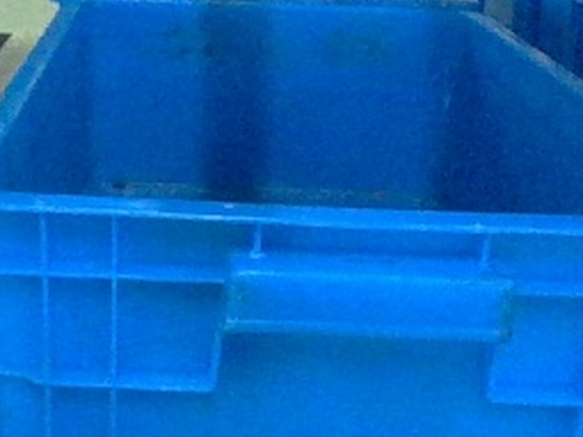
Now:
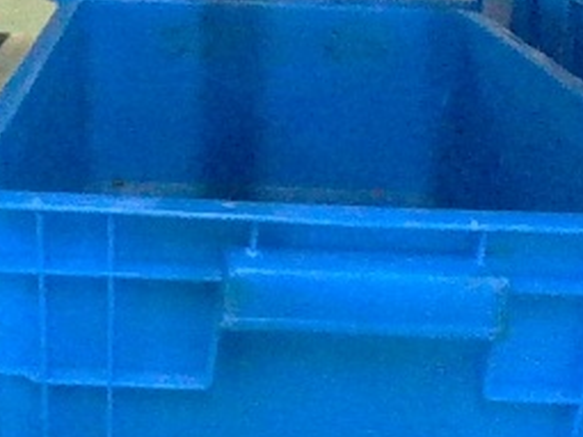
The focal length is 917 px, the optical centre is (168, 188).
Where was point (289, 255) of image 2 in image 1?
[292, 257]
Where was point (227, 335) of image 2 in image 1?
[231, 337]
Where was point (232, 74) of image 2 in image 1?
[234, 75]
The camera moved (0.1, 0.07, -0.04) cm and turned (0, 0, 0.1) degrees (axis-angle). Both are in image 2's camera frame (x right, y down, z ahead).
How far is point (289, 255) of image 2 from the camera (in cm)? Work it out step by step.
In image 1: (292, 257)
Lens distortion: small
Corrected for the turn = (292, 257) rotated by (0, 0, -0.1) degrees = (292, 257)
Disparity in x = 292 - 289 = 3 px, too small to triangulate
Estimated depth: about 33.2 cm
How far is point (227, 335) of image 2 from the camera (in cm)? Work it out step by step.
In image 1: (231, 337)
Lens distortion: small
Corrected for the turn = (231, 337) rotated by (0, 0, -0.1) degrees = (231, 337)
Disparity in x = 231 - 227 = 4 px, too small to triangulate
Estimated depth: about 34.8 cm
